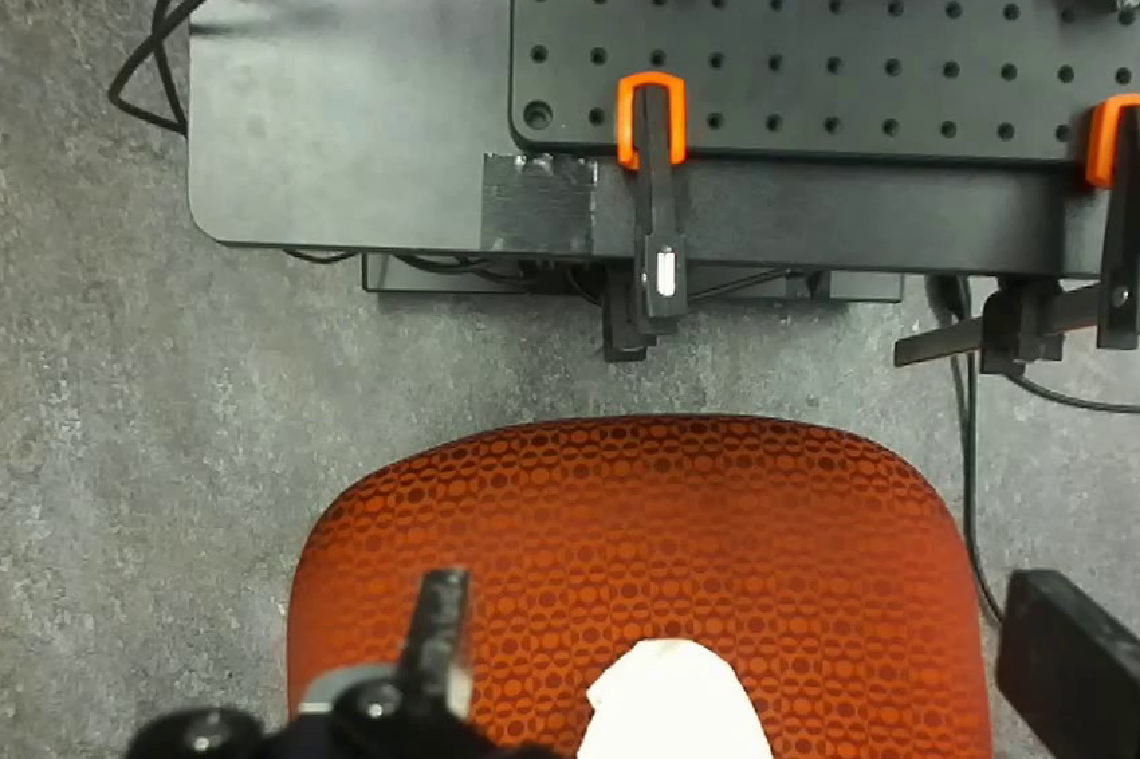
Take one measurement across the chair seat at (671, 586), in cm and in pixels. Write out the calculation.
Physical size ~ 50.3 cm
Edge pixels: (321, 517), (979, 648)
Size in the image = sqrt((979 - 321)**2 + (648 - 517)**2) = 671 px
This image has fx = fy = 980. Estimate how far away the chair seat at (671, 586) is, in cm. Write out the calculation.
Distance = focal length * physical size / size in the image = 980 * 50.3 / 671 = 73.5 cm
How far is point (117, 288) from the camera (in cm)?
123.2
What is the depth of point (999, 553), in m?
1.282
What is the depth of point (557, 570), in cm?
73.9
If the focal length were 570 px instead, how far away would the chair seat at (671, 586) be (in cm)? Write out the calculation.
Distance = focal length * physical size / size in the image = 570 * 50.3 / 671 = 42.7 cm
